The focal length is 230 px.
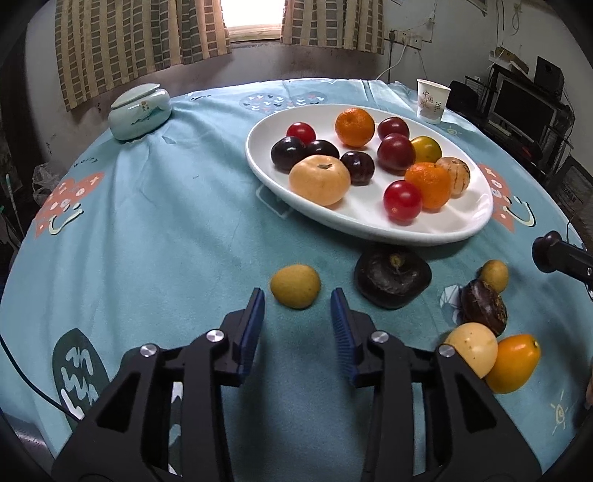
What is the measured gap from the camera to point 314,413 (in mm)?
89

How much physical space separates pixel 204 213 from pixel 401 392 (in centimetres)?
18.2

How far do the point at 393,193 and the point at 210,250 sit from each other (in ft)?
0.46

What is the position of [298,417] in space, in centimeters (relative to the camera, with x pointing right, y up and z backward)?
(0.1, -9.1, -8.8)

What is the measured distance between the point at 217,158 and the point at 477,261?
0.931 feet

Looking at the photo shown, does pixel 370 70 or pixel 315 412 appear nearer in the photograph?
pixel 315 412

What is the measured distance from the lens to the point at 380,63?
2.780ft

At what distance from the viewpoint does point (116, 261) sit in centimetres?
14.2

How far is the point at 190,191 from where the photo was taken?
0.20 m

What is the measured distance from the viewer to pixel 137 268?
14.0cm

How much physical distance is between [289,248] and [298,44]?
37.27 inches

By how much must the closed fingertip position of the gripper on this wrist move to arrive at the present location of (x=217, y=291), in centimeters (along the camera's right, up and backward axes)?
(-5.0, -0.1, -0.4)

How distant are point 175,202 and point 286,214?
0.349 feet

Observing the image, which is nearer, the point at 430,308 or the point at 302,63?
the point at 430,308

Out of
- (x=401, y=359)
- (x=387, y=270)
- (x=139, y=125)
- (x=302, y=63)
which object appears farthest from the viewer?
(x=302, y=63)

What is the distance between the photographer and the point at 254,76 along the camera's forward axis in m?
0.84

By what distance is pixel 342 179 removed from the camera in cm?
15.7

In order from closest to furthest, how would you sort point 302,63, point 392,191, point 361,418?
point 361,418
point 392,191
point 302,63

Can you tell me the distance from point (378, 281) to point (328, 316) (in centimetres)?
3.5

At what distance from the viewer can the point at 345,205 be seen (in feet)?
0.58

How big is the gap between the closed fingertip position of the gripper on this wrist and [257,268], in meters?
0.03

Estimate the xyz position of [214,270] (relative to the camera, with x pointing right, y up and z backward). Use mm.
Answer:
(-55, -23, -145)

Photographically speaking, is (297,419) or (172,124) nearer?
(297,419)

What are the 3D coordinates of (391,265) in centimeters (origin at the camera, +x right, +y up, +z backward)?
(5.6, -1.8, -12.6)

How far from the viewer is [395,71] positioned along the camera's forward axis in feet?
2.89

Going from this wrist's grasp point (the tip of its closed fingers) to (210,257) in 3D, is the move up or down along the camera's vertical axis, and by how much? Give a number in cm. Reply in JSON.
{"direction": "up", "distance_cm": 1.9}

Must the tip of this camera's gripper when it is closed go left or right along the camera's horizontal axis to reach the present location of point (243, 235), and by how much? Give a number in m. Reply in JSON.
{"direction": "left", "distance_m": 0.039}
